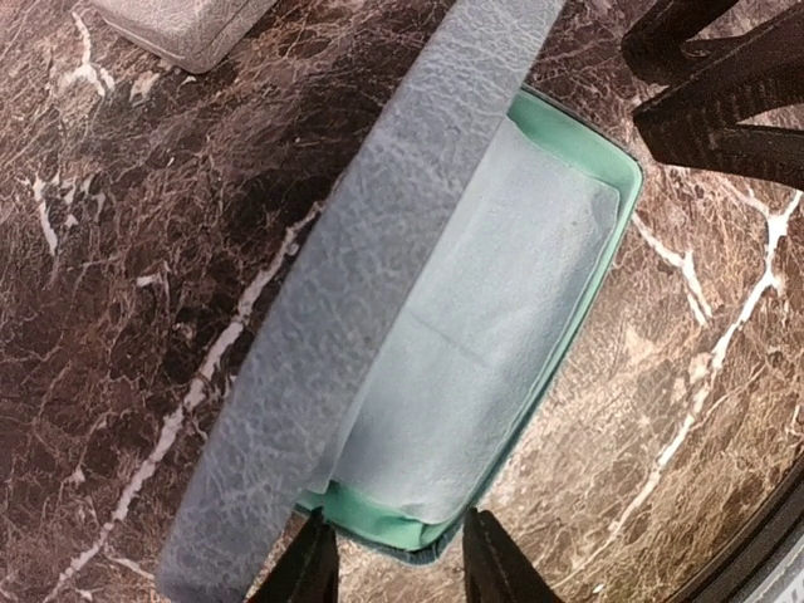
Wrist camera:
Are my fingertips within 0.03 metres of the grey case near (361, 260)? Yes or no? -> no
